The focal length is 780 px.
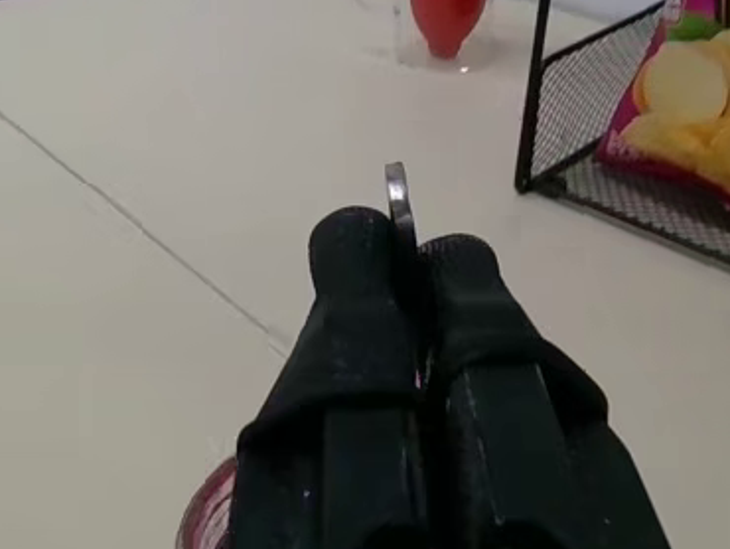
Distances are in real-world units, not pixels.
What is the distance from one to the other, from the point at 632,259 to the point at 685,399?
81mm

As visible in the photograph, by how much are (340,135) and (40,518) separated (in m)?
0.263

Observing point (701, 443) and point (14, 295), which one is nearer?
point (701, 443)

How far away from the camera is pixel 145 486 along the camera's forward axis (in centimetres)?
23.8

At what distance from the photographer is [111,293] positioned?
31.3 cm

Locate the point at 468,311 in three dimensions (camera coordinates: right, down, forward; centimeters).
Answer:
(1.1, 0.4, 8.1)

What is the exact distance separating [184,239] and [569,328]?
0.168 meters

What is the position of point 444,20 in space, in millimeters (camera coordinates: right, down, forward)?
(51, -161, 486)

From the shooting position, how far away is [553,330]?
0.987ft

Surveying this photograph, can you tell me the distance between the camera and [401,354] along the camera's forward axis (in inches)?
2.83

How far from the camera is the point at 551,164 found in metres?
0.395

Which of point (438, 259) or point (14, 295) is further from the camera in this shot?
point (14, 295)

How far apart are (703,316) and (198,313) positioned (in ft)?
0.643

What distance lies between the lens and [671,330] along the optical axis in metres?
0.301

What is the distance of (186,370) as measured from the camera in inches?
10.96

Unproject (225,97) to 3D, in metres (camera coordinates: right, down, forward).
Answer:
(-0.086, -0.109, 0.469)

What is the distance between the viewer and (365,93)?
47.3cm

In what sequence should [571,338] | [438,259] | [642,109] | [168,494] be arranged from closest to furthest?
[438,259] → [168,494] → [571,338] → [642,109]

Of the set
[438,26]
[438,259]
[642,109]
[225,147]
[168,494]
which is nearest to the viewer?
[438,259]

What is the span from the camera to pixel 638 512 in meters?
0.065

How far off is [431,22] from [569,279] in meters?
0.234

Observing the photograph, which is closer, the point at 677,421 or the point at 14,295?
the point at 677,421

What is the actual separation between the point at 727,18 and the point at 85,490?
0.287 meters
